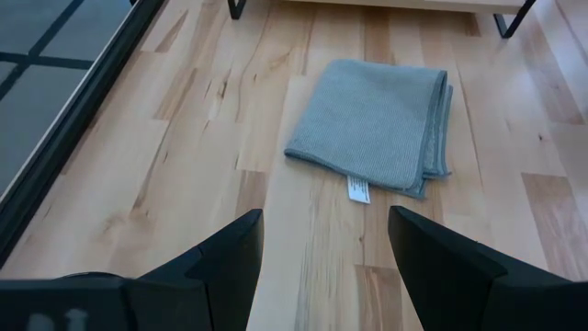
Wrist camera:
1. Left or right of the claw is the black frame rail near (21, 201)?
Left
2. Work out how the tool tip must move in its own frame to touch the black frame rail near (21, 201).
Left: 28.1 cm; down: 7.4 cm; forward: 16.3 cm
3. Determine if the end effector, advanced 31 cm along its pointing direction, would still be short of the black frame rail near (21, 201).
No
